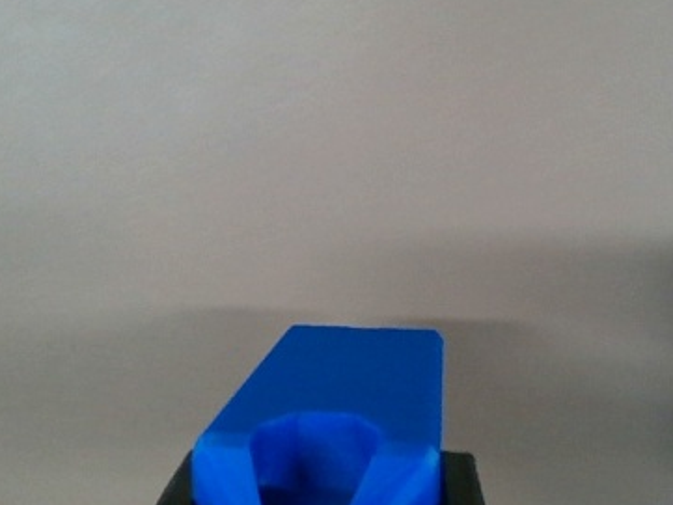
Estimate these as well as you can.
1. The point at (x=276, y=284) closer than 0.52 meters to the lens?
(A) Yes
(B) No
A
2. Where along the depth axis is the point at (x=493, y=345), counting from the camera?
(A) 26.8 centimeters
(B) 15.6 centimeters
A
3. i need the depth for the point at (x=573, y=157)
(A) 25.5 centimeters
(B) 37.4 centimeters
A
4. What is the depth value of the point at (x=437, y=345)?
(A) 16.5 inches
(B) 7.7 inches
B
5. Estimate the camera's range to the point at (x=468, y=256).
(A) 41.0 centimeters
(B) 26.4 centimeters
B
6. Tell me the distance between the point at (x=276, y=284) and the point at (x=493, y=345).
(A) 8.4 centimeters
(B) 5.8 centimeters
A
